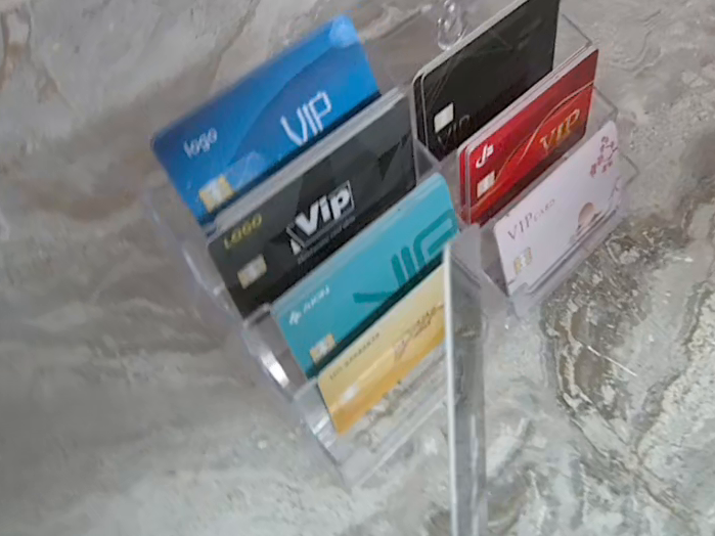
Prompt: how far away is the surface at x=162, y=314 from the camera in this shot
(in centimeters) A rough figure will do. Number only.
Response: 34

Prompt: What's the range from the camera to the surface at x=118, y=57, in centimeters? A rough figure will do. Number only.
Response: 40

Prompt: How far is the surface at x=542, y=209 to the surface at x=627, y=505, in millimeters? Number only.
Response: 129

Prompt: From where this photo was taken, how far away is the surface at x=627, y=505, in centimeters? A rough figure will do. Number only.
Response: 29

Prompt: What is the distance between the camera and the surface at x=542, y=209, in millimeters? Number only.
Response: 307

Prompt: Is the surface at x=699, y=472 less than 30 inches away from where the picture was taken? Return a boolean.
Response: true

